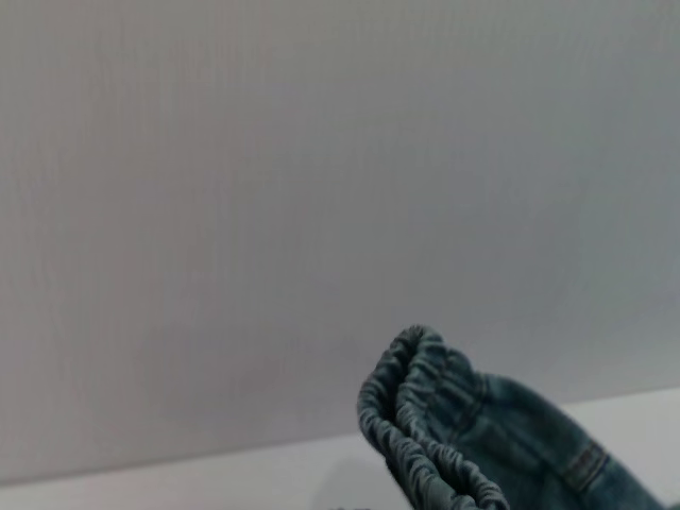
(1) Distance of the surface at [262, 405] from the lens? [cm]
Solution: 39.7
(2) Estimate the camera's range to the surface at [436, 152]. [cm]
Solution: 32.7
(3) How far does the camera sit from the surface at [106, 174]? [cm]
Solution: 29.2
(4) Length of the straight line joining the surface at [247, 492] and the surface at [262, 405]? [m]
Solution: 0.052
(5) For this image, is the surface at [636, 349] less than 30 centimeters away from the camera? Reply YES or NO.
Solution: NO
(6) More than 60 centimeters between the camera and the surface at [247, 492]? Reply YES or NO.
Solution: NO
